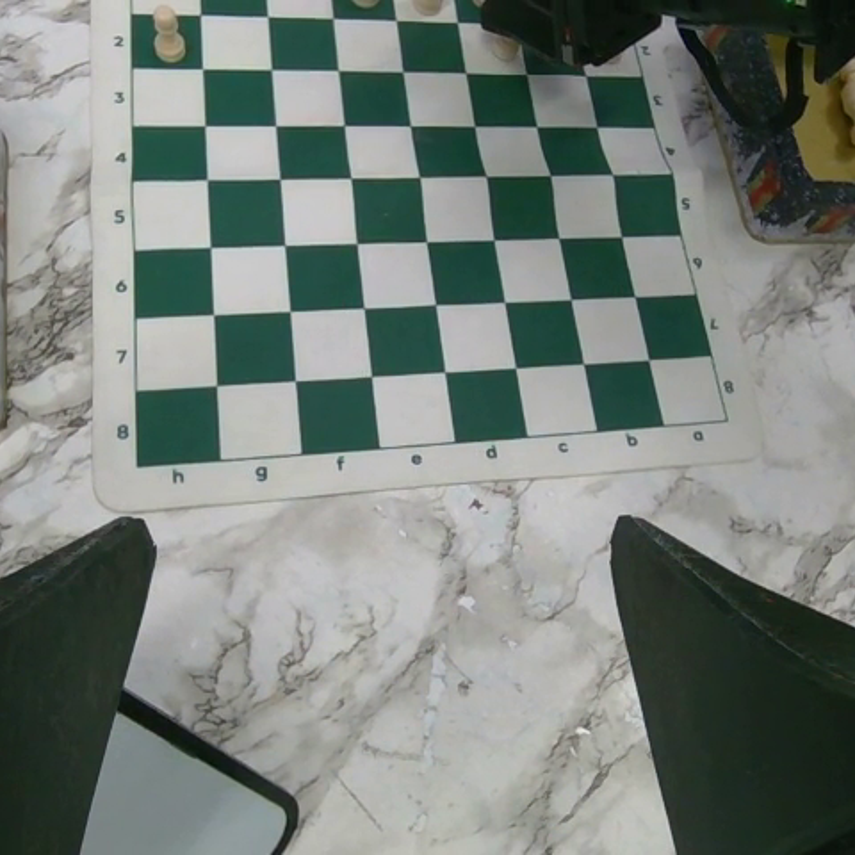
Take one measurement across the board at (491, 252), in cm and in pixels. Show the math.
Real size ≈ 32.9 cm
Edge pixels: (95, 255), (710, 251)
Size in pixels = √((710 - 95)² + (255 - 251)²) = 615 px
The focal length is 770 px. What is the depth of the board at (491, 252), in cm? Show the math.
Distance from the camera = focal length × real size / size in pixels = 770 × 32.9 / 615 = 41.2 cm
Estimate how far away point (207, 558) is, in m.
0.34
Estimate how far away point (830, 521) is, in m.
0.40
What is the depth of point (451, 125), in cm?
43.3
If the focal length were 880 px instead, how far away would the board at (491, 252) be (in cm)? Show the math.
Distance from the camera = focal length × real size / size in pixels = 880 × 32.9 / 615 = 47.1 cm
